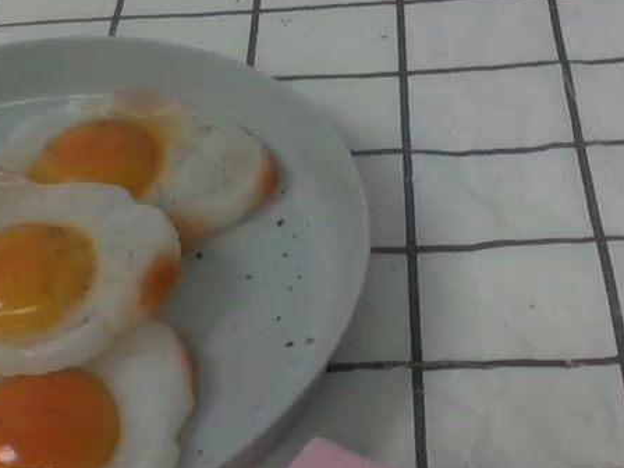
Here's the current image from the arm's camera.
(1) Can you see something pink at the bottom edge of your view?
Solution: Yes, a bit of it.
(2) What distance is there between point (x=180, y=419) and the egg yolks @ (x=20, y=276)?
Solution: 2.3 inches.
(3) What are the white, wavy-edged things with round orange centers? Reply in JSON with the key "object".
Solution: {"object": "fried eggs"}
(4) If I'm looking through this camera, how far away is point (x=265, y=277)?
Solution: 13.0 inches.
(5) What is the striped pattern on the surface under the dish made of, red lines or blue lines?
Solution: Neither; the surface has a grid of dark, blackish lines on white.
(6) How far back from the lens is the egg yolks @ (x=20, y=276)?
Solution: 12.3 inches.
